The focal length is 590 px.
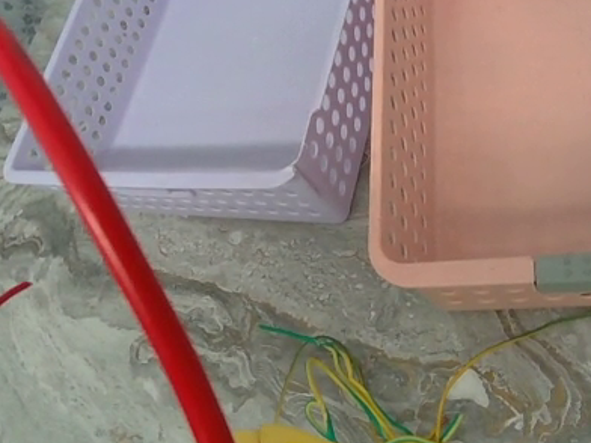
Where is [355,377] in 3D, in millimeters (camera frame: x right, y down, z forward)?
(30, 80, 304)

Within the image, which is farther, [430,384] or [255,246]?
[255,246]

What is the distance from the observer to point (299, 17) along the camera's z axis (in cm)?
46.2

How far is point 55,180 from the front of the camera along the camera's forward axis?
0.39 m

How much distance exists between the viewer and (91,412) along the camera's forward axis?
39.5cm

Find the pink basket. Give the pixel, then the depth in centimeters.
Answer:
(492, 271), 23.1 centimeters

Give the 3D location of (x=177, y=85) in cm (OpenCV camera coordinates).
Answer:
(-10.1, -11.6, 49.7)

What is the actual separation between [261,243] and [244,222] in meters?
0.02

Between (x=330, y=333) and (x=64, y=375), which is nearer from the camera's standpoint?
(x=330, y=333)

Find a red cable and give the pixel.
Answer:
(77, 158)

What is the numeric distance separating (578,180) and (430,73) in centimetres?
11.3

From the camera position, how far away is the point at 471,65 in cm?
37.4

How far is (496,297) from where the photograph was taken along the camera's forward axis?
0.885 ft

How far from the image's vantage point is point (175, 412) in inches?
14.38

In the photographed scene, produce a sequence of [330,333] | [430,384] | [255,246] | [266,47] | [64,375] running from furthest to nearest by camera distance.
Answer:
[266,47] → [64,375] → [255,246] → [330,333] → [430,384]

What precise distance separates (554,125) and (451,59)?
0.268 ft

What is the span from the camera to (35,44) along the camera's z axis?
25.59 inches

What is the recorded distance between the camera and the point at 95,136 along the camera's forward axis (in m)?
0.49

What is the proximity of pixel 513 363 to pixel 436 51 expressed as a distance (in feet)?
0.67
